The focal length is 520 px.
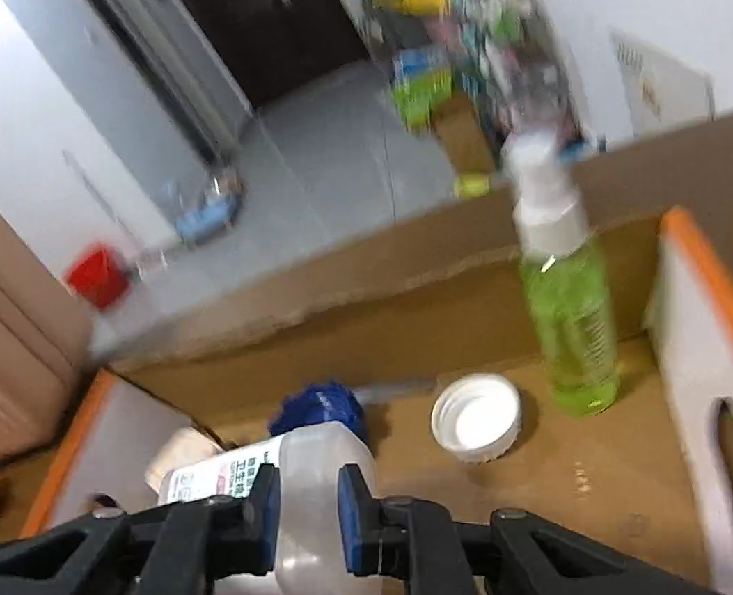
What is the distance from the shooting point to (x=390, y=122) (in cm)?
281.9

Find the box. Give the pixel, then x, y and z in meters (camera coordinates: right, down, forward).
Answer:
(691,341), at (0.138, 0.014, 0.188)

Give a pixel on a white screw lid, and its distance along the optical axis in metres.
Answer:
[477, 418], 0.231 metres

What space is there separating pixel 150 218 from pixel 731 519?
2836 mm

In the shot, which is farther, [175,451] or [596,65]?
[596,65]

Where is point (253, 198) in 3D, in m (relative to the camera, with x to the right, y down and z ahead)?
(-0.636, -0.572, 2.881)

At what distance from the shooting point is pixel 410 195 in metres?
2.11

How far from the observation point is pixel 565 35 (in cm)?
141.9

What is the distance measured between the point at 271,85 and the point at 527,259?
15.087 feet

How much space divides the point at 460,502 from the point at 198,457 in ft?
0.47

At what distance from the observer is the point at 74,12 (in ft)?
7.78

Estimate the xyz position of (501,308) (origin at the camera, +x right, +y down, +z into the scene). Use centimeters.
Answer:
(6.3, 0.4, 23.8)

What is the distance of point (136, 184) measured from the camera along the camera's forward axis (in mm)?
2486

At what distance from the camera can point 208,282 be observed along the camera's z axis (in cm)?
235.3

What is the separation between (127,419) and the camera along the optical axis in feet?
0.95

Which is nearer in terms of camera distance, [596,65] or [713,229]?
[713,229]

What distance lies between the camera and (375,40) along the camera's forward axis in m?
3.67

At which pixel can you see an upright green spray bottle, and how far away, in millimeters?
(571, 314), 188 millimeters

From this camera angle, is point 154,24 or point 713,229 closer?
point 713,229

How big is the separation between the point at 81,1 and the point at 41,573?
3496mm

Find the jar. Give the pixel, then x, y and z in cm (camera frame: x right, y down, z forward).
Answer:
(313, 516), at (-1.4, 6.2, 13.7)
